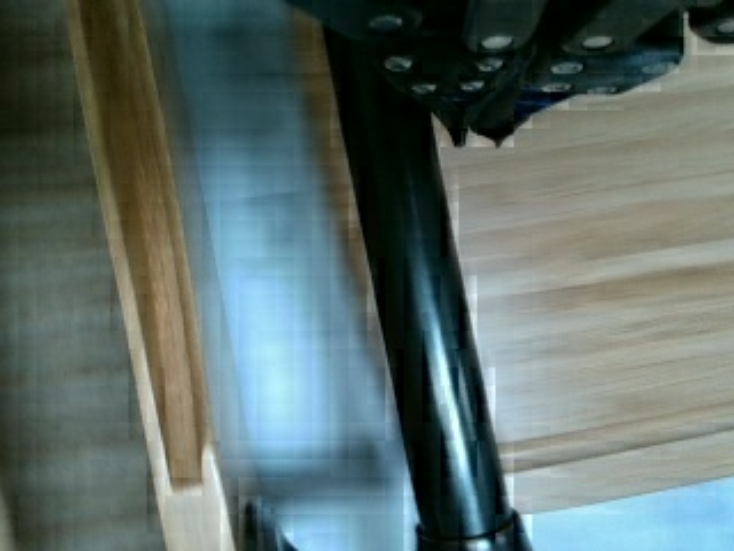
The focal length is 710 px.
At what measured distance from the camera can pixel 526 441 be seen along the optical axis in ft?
0.748

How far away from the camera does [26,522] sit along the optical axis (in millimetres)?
218

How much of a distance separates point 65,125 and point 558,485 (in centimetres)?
19.4

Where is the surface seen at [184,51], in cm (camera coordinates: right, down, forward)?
(-5.8, -7.1, 22.3)

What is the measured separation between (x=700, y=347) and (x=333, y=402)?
12.1 centimetres

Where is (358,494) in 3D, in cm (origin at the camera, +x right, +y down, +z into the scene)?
(-0.3, 7.1, 23.0)

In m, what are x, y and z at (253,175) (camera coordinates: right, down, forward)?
(-0.037, -0.032, 0.227)

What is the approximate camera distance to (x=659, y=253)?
0.238 meters

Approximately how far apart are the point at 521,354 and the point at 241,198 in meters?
0.103

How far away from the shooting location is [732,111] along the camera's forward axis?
0.244m

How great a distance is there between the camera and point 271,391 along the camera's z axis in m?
0.227

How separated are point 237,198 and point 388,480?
4.09 inches

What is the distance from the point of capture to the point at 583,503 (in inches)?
9.03

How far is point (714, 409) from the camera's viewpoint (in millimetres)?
238

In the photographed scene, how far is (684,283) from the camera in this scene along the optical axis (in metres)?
0.239

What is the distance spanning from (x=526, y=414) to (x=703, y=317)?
0.222ft

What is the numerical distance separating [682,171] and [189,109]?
0.163 meters

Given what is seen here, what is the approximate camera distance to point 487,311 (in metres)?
0.228
